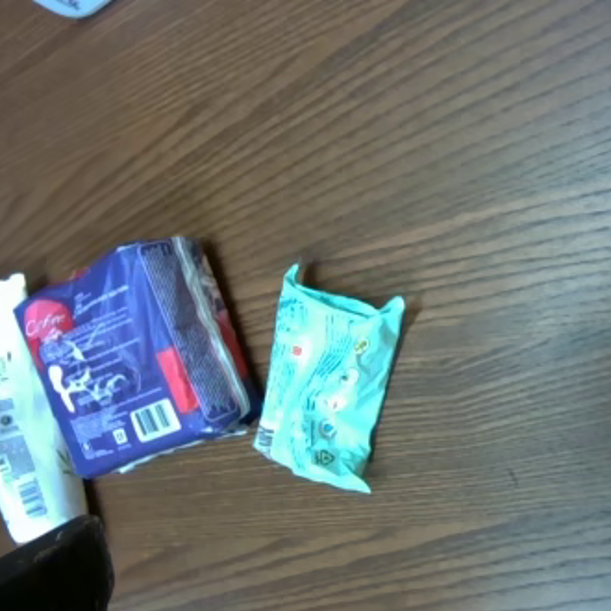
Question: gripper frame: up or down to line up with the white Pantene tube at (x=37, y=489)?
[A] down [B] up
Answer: A

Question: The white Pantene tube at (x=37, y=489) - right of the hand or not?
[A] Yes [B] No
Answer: B

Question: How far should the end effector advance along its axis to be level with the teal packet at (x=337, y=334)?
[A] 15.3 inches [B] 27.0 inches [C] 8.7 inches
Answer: C

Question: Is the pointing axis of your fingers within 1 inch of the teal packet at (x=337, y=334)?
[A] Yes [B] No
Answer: B

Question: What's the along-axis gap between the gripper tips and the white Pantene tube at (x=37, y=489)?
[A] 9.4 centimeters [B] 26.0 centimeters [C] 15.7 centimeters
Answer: B

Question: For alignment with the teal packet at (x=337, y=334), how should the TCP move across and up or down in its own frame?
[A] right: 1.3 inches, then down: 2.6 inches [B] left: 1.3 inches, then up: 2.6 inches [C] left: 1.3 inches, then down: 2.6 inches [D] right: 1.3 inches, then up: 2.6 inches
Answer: C

